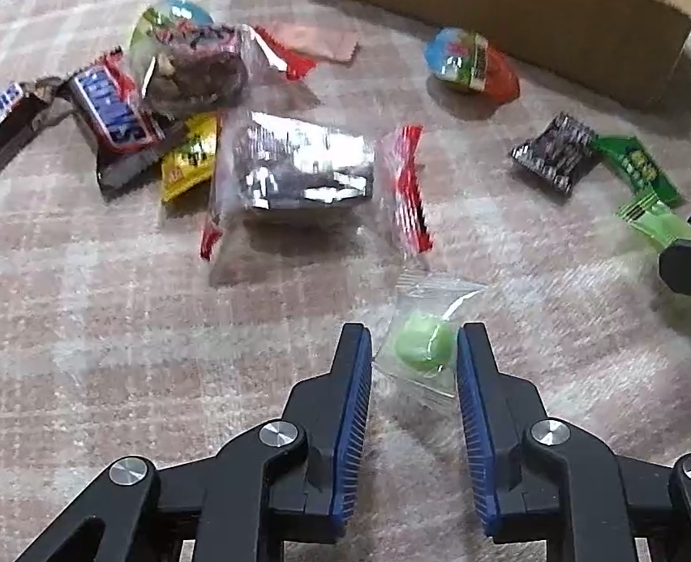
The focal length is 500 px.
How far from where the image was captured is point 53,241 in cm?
16.0

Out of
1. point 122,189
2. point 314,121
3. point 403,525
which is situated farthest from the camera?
point 314,121

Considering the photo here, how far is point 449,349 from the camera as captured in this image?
117 mm

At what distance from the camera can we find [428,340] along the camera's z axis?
0.381 feet

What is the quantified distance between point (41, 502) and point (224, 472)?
8.6 centimetres

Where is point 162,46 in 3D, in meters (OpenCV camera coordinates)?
(-0.077, -0.091, 0.176)

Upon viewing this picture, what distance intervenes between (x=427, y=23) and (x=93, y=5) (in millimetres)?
209

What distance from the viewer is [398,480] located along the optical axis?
0.12m

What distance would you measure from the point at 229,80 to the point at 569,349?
0.535ft

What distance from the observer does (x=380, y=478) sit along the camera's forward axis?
12.5cm

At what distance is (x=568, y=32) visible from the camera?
7.92 inches

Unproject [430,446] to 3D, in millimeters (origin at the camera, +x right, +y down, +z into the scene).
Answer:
(22, 46, 130)

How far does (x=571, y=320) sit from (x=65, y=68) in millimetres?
263

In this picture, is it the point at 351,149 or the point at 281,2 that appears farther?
the point at 281,2

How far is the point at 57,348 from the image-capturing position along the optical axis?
0.14 metres

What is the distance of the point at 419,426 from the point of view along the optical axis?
13.3 cm

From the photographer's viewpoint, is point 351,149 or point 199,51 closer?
point 351,149
